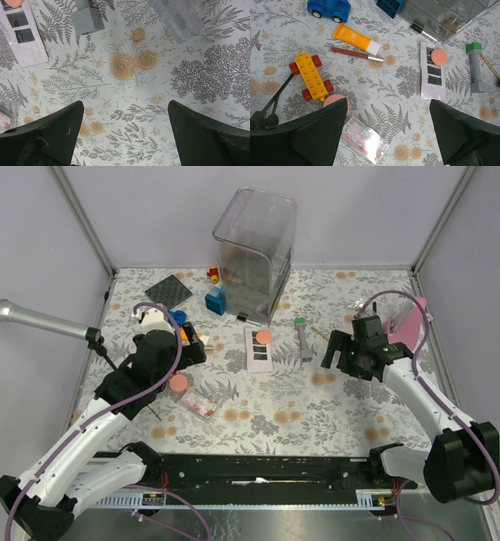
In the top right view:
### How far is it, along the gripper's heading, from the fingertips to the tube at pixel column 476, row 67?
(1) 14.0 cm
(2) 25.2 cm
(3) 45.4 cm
(2) 25.2 cm

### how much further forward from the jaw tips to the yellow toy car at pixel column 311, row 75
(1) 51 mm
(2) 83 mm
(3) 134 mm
(3) 134 mm

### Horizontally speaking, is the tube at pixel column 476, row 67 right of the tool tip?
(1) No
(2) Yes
(2) Yes

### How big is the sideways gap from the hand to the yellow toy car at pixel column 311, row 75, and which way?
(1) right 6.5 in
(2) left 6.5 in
(2) left 6.5 in

